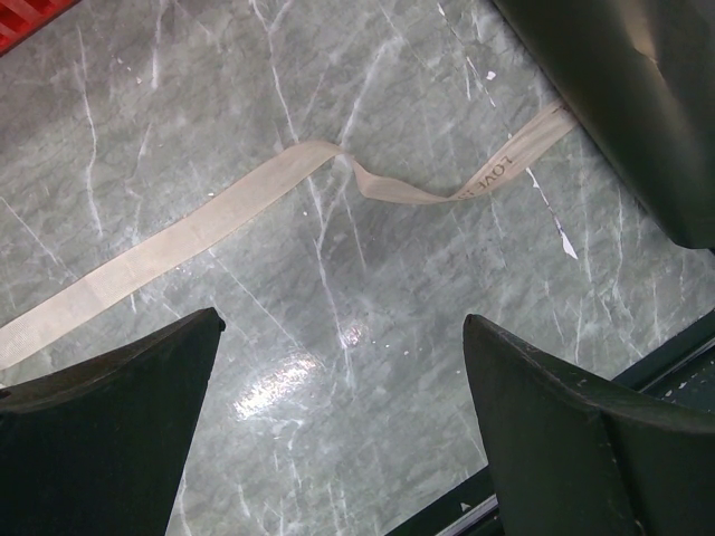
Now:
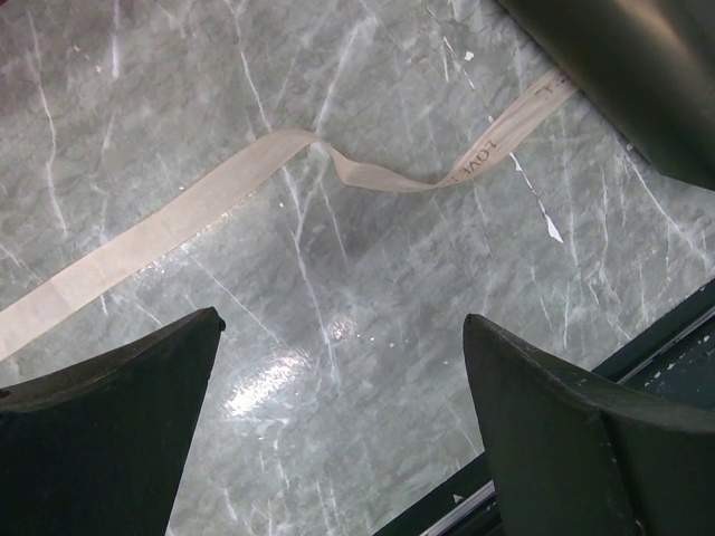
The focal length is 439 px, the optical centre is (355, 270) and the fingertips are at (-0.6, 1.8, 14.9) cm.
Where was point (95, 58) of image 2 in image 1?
[136, 70]
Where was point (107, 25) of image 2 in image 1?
[149, 39]
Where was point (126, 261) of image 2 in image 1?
[156, 263]
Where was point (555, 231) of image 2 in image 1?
[570, 248]
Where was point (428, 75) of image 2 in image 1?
[450, 93]
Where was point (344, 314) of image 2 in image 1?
[361, 321]
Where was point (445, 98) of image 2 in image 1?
[466, 116]
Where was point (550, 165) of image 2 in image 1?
[566, 183]
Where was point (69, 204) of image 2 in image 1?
[106, 207]
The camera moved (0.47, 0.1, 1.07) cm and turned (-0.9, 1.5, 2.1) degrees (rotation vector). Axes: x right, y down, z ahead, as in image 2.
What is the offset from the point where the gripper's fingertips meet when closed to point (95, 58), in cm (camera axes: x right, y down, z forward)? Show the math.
In image 1: (136, 70)
Lens distortion: small
With the camera's turn undone = (136, 70) rotated by (0.9, -1.5, -2.1) degrees = (112, 67)
Disparity in x = 112 - 95 = 17 px
Pixels from centre = 112 - 355 = -243 px
Depth = (focal length * move right - pixels from centre * move ahead) / disparity = (439 * 0.47 - (-243) * 1.07) / 17 = (206.33 - (-260.01)) / 17 = 466.34 / 17 = 27.4 cm
Right of the camera: about -16.5 cm
Down from the camera: about -13.5 cm
Offset = (right, down, depth) - fingertips = (-16.5, -13.5, 27.4) - (-0.6, 1.8, 14.9) = (-15.9, -15.3, 12.5) cm
Is that point where the fingertips would close? no
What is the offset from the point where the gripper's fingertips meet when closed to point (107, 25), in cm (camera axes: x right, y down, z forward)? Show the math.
In image 1: (149, 39)
Lens distortion: small
With the camera's turn undone = (149, 39) rotated by (0.9, -1.5, -2.1) degrees = (124, 35)
Disparity in x = 124 - 107 = 17 px
Pixels from centre = 124 - 355 = -231 px
Depth = (focal length * move right - pixels from centre * move ahead) / disparity = (439 * 0.47 - (-231) * 1.07) / 17 = (206.33 - (-247.17)) / 17 = 453.5 / 17 = 26.7 cm
Right of the camera: about -15.4 cm
Down from the camera: about -15.2 cm
Offset = (right, down, depth) - fingertips = (-15.4, -15.2, 26.7) - (-0.6, 1.8, 14.9) = (-14.8, -17.0, 11.8) cm
Is that point where the fingertips would close? no
